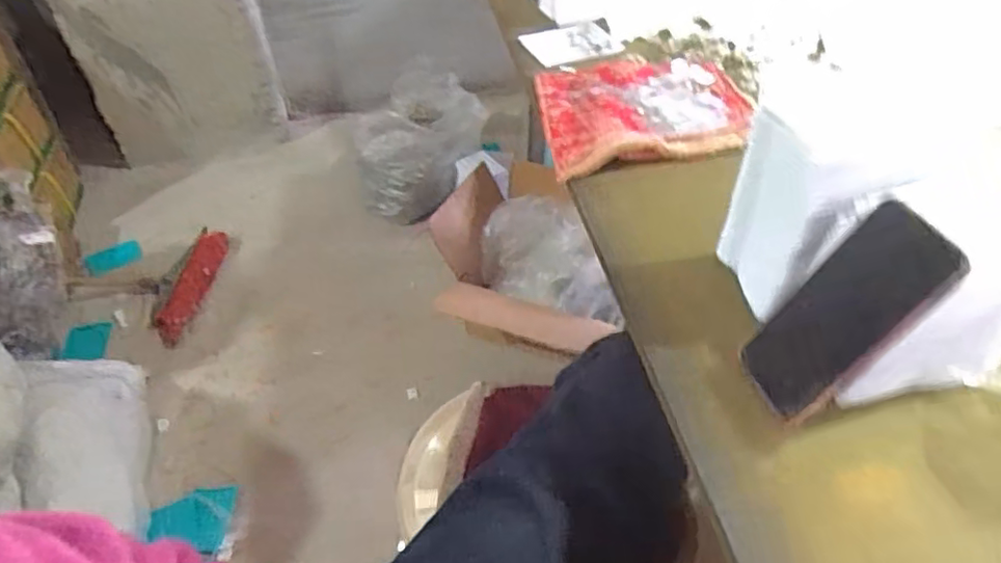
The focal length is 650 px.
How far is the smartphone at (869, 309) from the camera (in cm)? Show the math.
Edges: (935, 228), (765, 398)
Real size across the view ≈ 17.4 cm
Size in the image = √((935 − 765)² + (398 − 228)²) = 240 px
Distance from the camera = focal length × real size ÷ size in the image = 650 × 17.4 ÷ 240 = 47.1 cm
